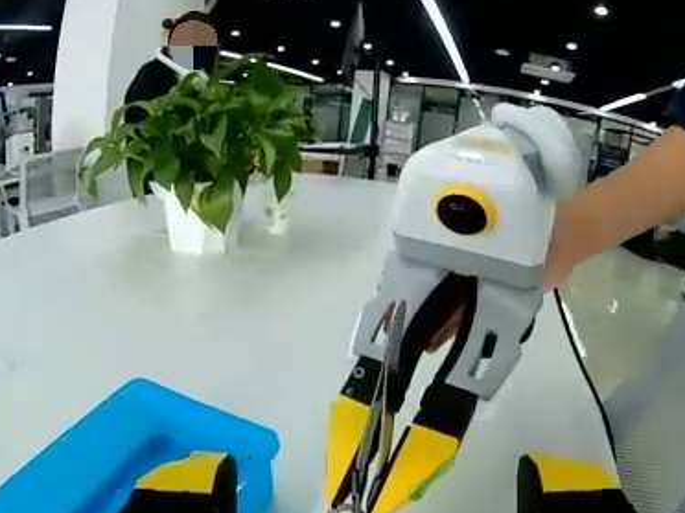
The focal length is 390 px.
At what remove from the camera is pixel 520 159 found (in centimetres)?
14.9

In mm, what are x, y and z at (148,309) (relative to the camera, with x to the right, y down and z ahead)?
(-245, 63, 442)

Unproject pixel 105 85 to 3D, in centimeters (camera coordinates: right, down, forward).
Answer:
(-184.5, -134.6, 239.5)

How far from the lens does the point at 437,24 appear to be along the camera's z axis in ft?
13.306

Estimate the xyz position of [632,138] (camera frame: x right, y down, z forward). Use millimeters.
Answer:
(4468, -1966, 4652)

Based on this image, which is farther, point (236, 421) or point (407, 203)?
point (236, 421)

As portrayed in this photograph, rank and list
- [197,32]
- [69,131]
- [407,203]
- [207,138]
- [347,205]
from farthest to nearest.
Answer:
[69,131] → [197,32] → [347,205] → [207,138] → [407,203]

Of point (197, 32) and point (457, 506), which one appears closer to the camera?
point (457, 506)

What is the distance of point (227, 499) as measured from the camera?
0.091 m

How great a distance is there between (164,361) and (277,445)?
0.650ft

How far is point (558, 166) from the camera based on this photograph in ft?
0.499

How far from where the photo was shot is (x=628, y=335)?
2208mm

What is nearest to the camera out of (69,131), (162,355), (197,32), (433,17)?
(162,355)

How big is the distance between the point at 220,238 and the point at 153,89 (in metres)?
1.019

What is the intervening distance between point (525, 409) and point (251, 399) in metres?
0.246

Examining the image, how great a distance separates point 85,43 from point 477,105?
16.174 feet

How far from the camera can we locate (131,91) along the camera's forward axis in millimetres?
1281

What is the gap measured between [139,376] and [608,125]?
6.544m

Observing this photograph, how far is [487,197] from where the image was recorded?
14.8 cm

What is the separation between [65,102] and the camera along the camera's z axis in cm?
260.9

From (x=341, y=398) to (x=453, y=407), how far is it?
0.049 meters

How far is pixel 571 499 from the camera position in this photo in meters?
0.066

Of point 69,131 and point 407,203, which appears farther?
point 69,131
